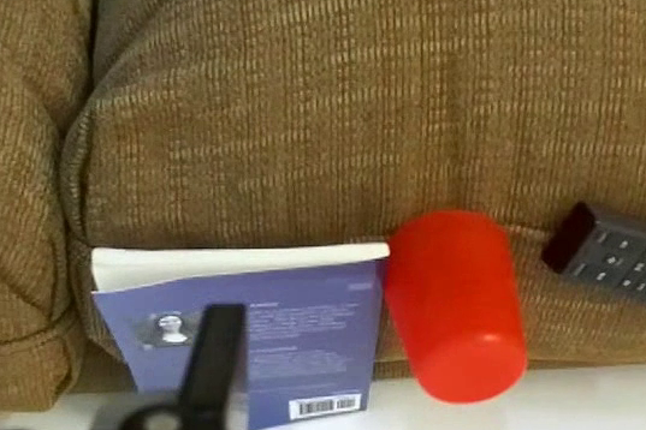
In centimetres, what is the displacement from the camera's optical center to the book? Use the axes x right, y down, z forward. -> (-0.5, 2.3, 47.7)
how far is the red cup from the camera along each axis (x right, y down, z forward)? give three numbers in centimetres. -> (7.0, 2.1, 45.6)
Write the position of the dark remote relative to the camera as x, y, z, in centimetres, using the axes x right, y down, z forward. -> (16.1, 0.4, 47.9)
